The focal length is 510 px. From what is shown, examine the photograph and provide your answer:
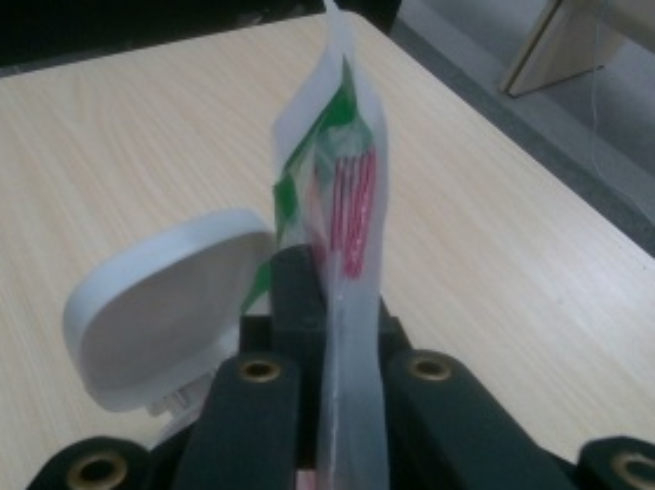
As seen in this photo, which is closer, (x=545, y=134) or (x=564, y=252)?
(x=564, y=252)

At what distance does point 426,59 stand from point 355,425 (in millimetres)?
1843

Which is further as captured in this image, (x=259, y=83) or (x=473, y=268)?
(x=259, y=83)

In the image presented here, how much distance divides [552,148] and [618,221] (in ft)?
0.935

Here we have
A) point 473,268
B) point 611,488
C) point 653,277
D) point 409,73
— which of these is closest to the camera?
point 611,488

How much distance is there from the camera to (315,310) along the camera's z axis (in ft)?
0.287

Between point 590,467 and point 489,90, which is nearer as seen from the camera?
point 590,467

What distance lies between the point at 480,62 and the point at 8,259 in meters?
1.784

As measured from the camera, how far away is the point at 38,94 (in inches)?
15.96

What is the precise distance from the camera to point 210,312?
17.2 cm

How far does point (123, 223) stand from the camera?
0.348 metres

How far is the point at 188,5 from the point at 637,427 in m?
0.619

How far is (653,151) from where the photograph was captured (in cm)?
170.1

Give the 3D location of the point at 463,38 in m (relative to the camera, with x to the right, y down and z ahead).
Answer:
(0.477, -0.737, 1.896)

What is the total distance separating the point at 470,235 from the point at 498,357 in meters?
0.104

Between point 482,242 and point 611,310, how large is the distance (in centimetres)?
10.3

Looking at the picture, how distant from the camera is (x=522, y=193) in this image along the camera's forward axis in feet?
1.520

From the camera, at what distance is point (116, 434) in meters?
0.265

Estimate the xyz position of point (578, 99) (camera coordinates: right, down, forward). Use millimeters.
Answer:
(822, -482, 1802)

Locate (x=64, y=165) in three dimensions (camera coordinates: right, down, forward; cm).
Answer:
(-20.0, -6.1, 36.7)

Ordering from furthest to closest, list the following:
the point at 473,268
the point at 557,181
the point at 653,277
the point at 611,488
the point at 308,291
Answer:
the point at 557,181, the point at 653,277, the point at 473,268, the point at 308,291, the point at 611,488

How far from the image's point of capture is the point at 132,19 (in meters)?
0.582

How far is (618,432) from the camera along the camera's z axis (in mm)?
342
